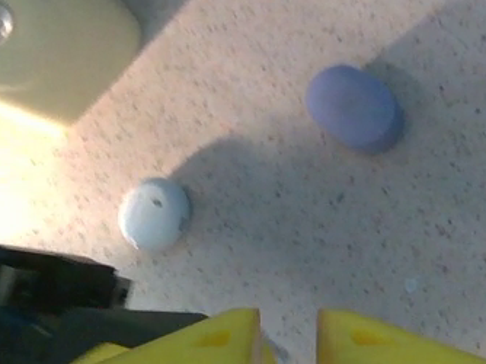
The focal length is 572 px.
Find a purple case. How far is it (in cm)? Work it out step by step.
Location: (354, 108)
Edge pixels: (315, 78), (398, 139)
Size in pixels = sqrt((398 - 315)^2 + (139 - 78)^2) = 103 px
Real size: about 6.0 cm
Depth = focal length * real size / size in pixels = 572 * 6.0 / 103 = 33.3 cm
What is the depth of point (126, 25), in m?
0.44
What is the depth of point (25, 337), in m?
0.15
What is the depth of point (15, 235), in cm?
44.4
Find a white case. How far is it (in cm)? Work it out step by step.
Location: (154, 213)
Edge pixels: (154, 178), (154, 251)
Size in pixels = 251 - 178 = 73 px
Real size: about 4.7 cm
Depth = focal length * real size / size in pixels = 572 * 4.7 / 73 = 36.8 cm
